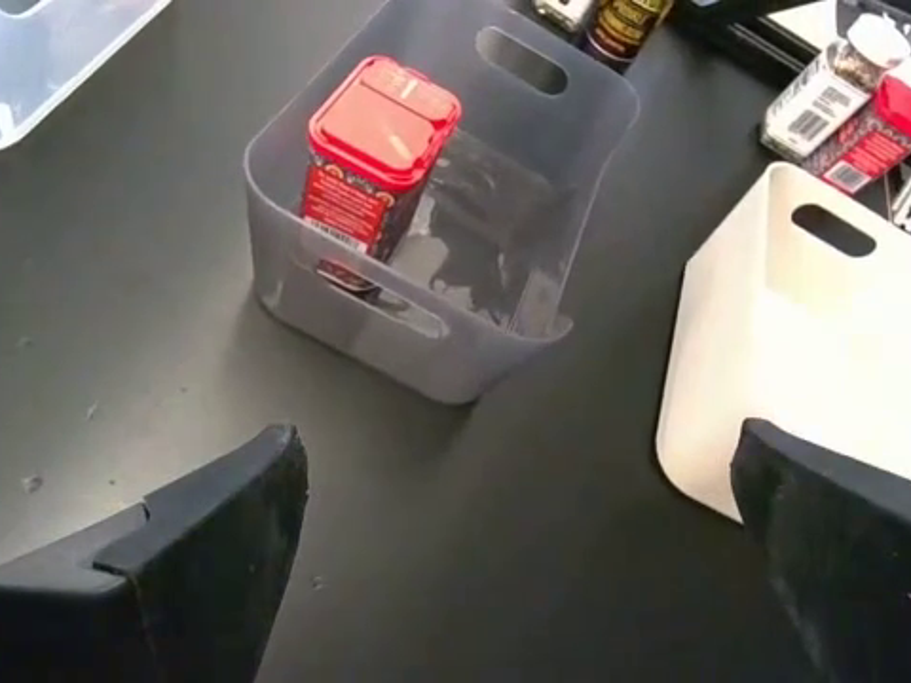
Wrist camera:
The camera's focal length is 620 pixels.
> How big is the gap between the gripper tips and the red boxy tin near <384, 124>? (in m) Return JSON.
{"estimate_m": 0.175}
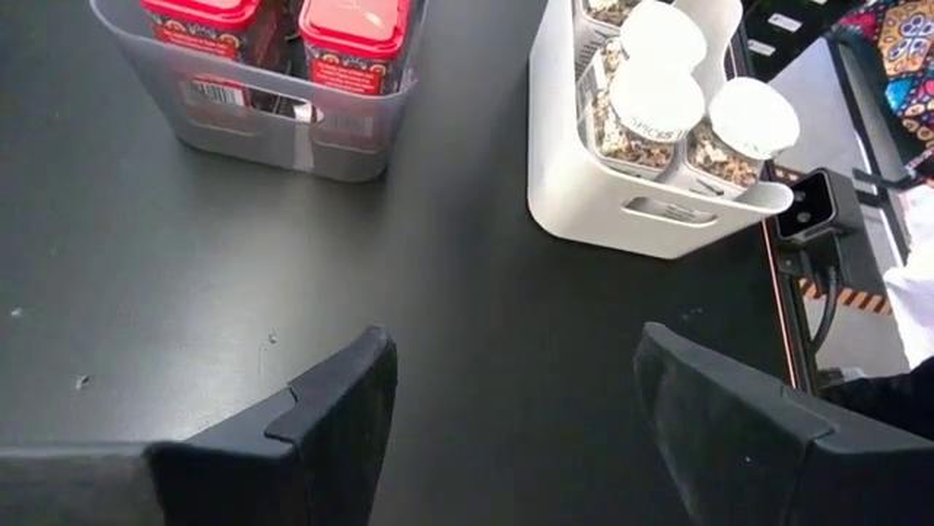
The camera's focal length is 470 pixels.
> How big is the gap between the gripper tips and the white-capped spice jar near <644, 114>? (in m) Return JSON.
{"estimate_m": 0.162}
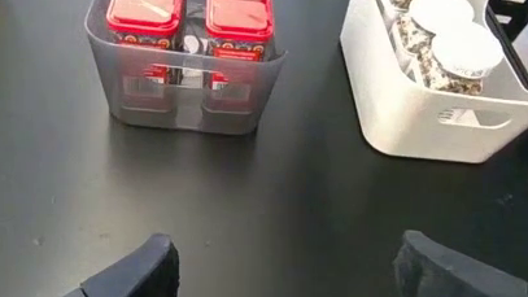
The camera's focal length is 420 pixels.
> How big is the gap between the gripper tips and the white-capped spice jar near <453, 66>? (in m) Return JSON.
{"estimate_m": 0.246}
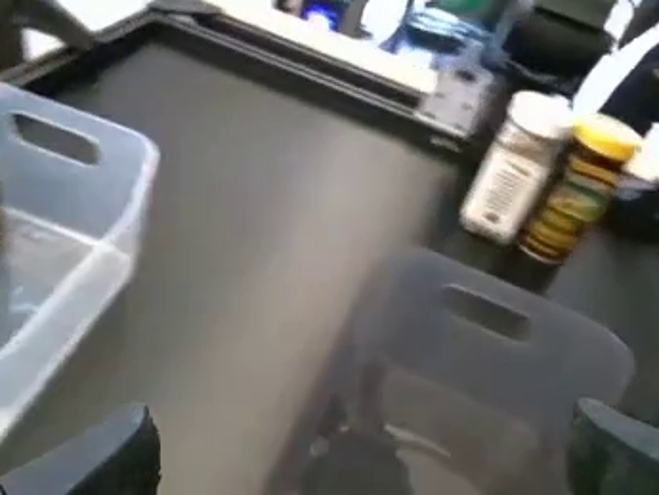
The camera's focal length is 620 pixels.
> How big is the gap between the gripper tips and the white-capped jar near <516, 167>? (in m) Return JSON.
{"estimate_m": 0.401}
